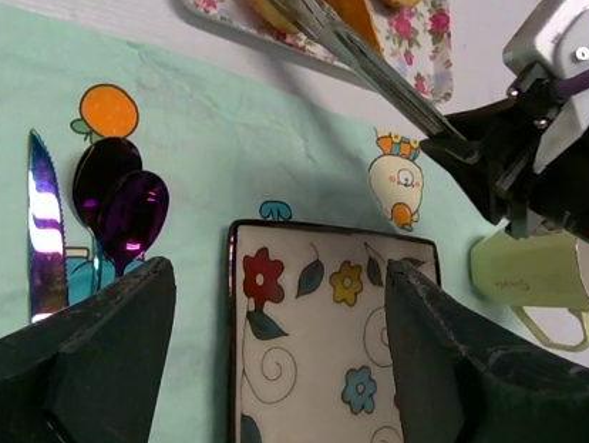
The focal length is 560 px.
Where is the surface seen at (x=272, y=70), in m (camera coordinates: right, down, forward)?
(-0.017, -0.114, 0.418)

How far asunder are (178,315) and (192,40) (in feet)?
0.60

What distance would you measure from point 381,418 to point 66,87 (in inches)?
12.70

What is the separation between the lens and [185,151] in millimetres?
363

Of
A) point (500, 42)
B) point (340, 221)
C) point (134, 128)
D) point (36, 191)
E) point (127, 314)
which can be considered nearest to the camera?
point (127, 314)

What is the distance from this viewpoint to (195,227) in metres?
0.36

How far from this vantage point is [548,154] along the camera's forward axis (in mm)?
280

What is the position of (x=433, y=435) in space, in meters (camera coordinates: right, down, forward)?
(0.024, 0.036, 0.096)

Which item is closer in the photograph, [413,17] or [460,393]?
[460,393]

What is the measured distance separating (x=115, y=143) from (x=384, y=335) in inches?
10.05

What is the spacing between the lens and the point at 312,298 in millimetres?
403

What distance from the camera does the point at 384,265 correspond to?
45.0 centimetres

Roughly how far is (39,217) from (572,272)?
397 millimetres

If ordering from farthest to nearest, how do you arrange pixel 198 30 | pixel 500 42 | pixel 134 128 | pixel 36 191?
1. pixel 500 42
2. pixel 198 30
3. pixel 134 128
4. pixel 36 191

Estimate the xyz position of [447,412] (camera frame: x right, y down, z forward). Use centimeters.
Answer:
(2.4, 2.9, 8.6)

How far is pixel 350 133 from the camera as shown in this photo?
18.20 inches

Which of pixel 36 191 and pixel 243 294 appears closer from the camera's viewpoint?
pixel 36 191

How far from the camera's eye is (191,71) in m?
0.37

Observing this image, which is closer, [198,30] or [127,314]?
[127,314]

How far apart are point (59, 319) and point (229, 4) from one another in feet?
1.13

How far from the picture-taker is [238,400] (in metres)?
0.34

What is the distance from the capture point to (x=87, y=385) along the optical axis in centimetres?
9.0

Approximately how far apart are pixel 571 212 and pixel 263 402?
0.22 m
